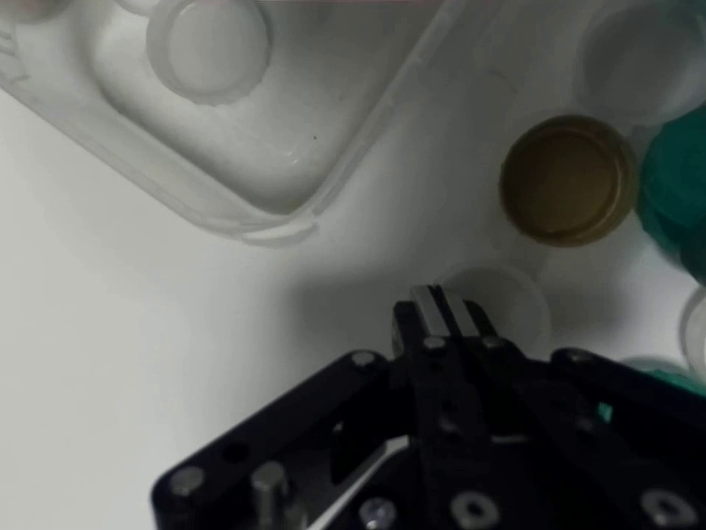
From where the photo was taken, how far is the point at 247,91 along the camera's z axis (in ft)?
0.57

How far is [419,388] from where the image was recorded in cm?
10.2

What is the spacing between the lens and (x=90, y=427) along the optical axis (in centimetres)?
19.5

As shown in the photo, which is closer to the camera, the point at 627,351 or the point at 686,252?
the point at 686,252

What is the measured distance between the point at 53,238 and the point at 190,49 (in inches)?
3.51

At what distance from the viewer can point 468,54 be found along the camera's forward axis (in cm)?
16.5

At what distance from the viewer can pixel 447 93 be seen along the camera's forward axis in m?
0.17

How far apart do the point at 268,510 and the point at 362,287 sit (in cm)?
9.9

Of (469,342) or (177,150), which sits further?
(177,150)

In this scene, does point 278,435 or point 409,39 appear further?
point 409,39

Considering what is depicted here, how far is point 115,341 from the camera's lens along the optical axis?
191mm

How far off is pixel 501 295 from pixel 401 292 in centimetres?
3.3

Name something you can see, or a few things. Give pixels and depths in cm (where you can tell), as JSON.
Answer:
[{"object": "brown cap", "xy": [568, 180], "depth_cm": 16.0}, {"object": "see-through white bottle cap", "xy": [513, 305]}, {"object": "clear plastic container", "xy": [171, 177]}]

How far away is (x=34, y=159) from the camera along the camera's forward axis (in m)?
0.19

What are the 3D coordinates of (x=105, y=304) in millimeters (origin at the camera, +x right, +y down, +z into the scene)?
(-95, 15, 190)

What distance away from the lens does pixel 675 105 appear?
0.15m

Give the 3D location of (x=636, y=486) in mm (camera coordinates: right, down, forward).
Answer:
(41, 32, 74)
